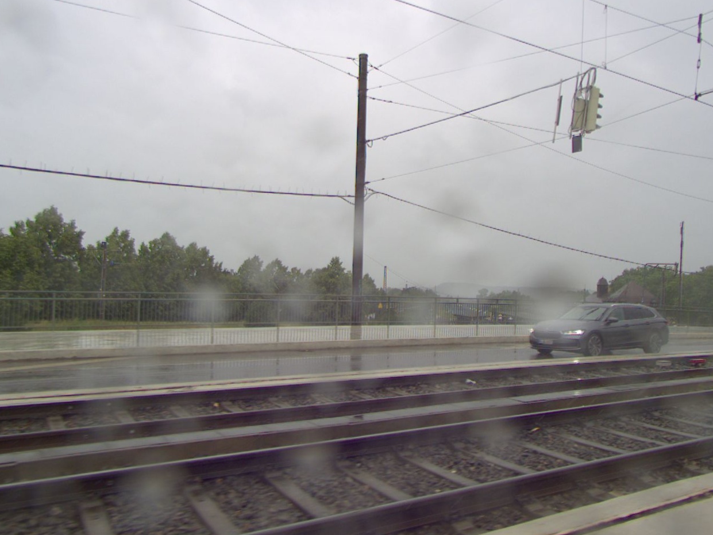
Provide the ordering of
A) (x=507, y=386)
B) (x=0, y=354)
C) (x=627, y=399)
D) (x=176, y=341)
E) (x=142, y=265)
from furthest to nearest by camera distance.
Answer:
(x=142, y=265), (x=176, y=341), (x=0, y=354), (x=507, y=386), (x=627, y=399)

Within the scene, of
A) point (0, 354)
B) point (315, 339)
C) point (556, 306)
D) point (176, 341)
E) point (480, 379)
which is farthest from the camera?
point (556, 306)

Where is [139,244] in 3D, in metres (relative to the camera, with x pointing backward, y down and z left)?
(-74.39, -2.95, 28.82)

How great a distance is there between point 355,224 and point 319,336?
787 centimetres

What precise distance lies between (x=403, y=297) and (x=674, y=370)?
1475 centimetres

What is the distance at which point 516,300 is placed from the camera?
2866cm

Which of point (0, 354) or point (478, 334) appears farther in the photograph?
point (478, 334)

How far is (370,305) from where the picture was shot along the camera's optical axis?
23.9 m

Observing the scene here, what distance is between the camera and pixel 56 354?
530 inches

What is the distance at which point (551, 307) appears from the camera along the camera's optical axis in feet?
98.2

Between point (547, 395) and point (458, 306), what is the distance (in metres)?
19.3

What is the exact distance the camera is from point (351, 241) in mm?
24280

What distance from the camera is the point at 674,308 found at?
120 ft

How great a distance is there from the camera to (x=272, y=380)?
7.95m

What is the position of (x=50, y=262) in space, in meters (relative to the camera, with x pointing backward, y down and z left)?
(-55.34, -0.48, 30.45)

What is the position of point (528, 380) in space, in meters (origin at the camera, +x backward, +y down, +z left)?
(-8.66, 1.66, -2.62)

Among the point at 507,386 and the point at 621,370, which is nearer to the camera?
the point at 507,386

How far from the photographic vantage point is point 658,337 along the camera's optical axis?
17540 mm

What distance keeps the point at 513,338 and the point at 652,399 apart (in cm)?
1455

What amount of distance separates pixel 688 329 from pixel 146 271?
205 ft

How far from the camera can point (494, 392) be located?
26.9ft

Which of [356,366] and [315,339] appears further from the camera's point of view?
[315,339]

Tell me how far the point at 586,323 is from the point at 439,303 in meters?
10.4
